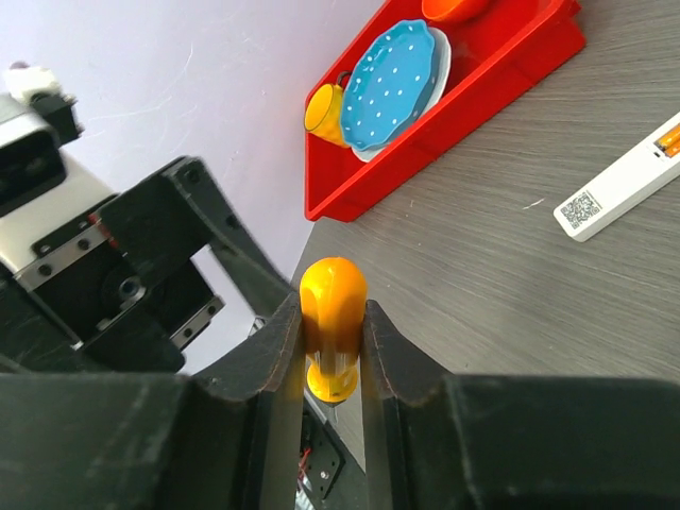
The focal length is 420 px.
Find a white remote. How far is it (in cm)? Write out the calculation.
Position in the image: (650, 165)
Opposite edges: (615, 163), (643, 199)
Apparent size = sqrt((643 - 615)^2 + (199 - 163)^2) = 46 px
Real size: about 3.7 cm
Depth = focal length * real size / apparent size = 420 * 3.7 / 46 = 33.8 cm
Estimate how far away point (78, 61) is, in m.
0.61
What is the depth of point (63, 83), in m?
0.61
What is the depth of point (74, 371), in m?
0.18
